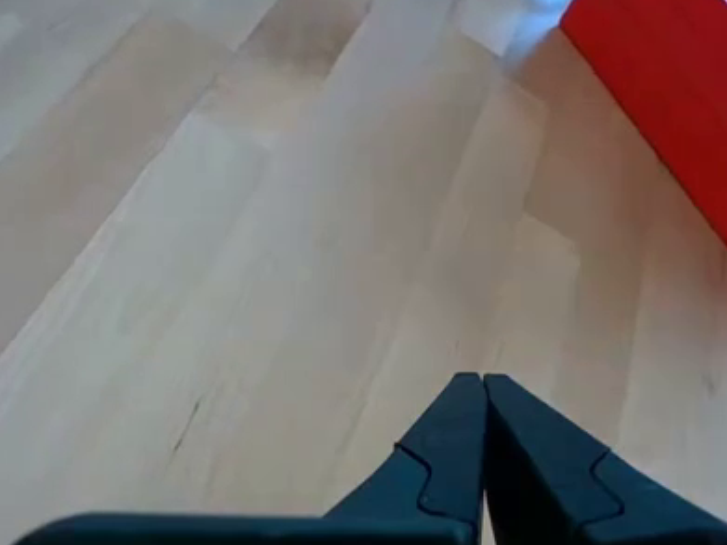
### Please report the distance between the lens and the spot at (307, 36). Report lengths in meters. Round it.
Approximately 0.36 m.

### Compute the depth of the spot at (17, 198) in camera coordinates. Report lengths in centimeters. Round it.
Approximately 26 cm.

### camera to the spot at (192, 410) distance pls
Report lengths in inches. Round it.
Approximately 10 in.

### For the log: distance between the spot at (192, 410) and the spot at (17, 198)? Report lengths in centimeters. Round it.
Approximately 12 cm.

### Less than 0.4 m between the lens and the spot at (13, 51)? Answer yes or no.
Yes.

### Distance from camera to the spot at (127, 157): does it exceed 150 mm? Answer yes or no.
Yes.

